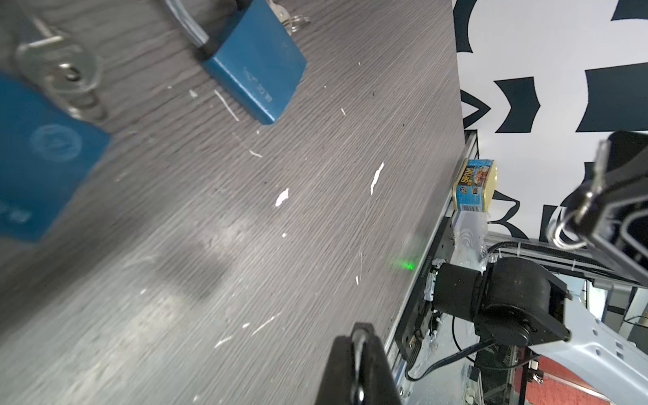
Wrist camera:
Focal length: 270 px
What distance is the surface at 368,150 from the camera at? 9.4 in
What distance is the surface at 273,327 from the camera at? 7.0 in
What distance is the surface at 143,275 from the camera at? 4.8 in
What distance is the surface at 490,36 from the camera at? 16.0 in
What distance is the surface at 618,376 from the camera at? 9.9 in
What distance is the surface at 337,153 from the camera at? 8.2 in
